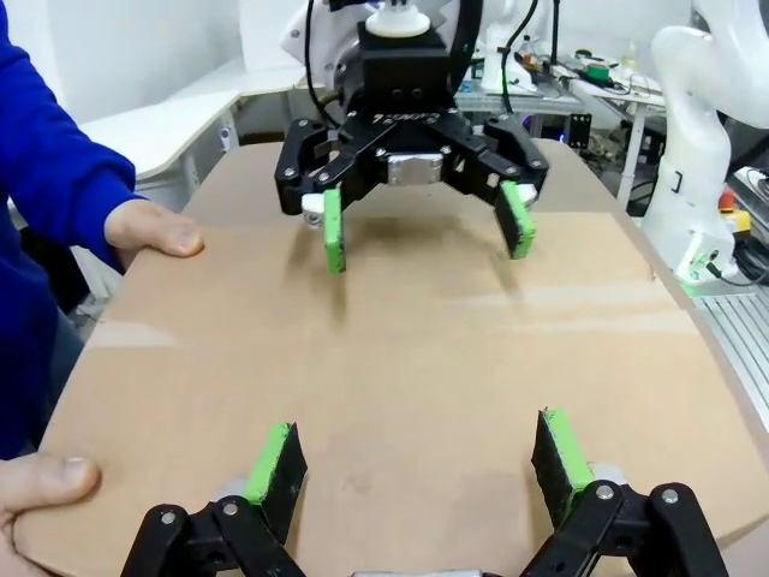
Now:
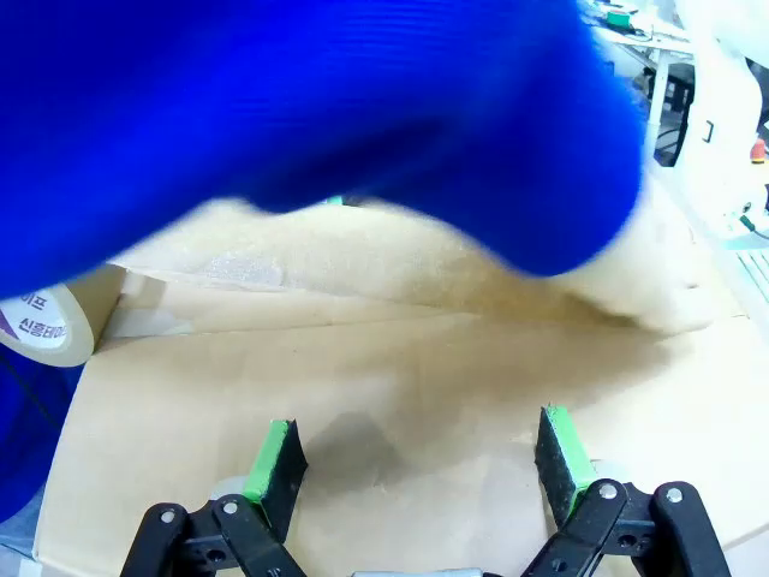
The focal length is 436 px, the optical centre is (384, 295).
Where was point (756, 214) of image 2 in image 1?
[723, 262]
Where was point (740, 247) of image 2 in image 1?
[706, 293]
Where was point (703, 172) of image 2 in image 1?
[671, 221]
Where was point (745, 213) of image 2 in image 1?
[712, 260]
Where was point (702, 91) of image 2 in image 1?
[672, 143]
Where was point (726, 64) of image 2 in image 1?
[696, 116]
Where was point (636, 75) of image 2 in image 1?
[613, 127]
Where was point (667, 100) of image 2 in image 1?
[643, 152]
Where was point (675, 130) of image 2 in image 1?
[650, 182]
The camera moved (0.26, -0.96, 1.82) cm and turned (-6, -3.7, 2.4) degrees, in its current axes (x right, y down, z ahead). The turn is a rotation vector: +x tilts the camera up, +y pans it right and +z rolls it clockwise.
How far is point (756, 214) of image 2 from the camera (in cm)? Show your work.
Same point in image 1: (723, 262)
Lens distortion: too large to triangulate
Depth ≈ 51.4 cm
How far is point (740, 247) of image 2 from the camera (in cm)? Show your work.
Same point in image 1: (706, 293)
Lens distortion: too large to triangulate
Depth ≈ 50.9 cm
